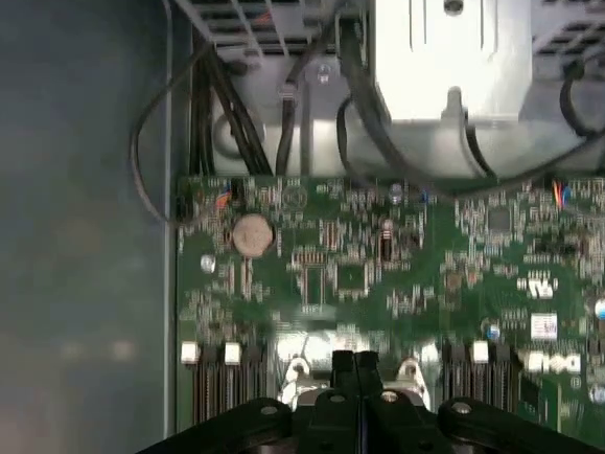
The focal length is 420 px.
**If the gripper were directly over the round coin battery @ <252, 235> but should be over the grey metal drive cage, which way should it shift to correct the error, left or right?**
Right.

**Pushed sideways the short way to the frame's border, which border does the grey metal drive cage hit, right or left?**
Right.

**Stretching a string straight from the camera to each, which of the round coin battery @ <252, 235> or the grey metal drive cage needs less string?**
The grey metal drive cage.

